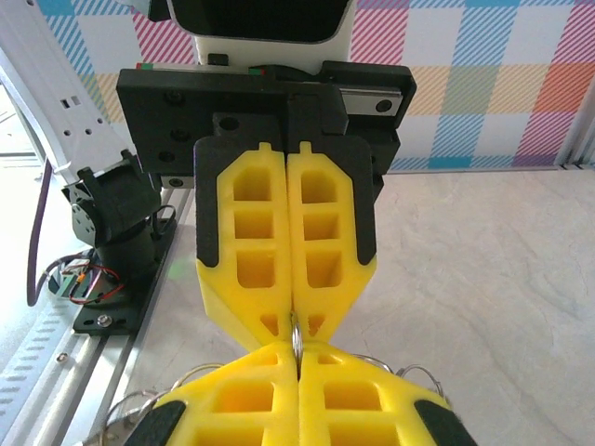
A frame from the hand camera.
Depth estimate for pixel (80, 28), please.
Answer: 57.2 cm.
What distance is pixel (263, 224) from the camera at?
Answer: 10.4 cm.
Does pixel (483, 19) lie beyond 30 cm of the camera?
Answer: Yes.
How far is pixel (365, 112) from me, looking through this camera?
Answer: 13.7 cm.
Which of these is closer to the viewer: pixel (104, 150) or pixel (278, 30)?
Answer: Pixel (278, 30).
